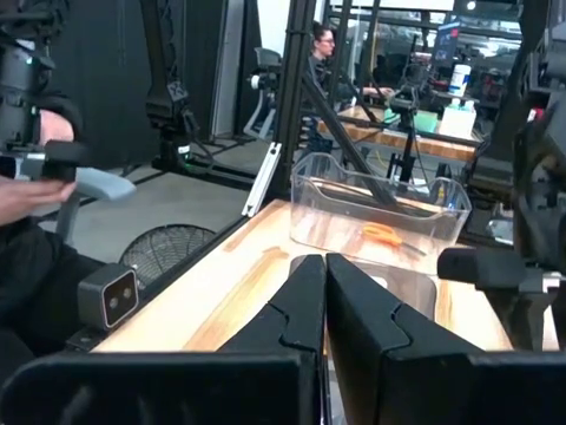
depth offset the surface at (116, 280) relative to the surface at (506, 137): -219 mm
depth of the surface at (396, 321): 67 mm
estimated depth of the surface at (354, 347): 75 mm
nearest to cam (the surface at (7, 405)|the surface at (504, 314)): The surface at (7, 405)
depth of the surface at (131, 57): 2921 mm
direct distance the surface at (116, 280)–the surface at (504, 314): 336 mm
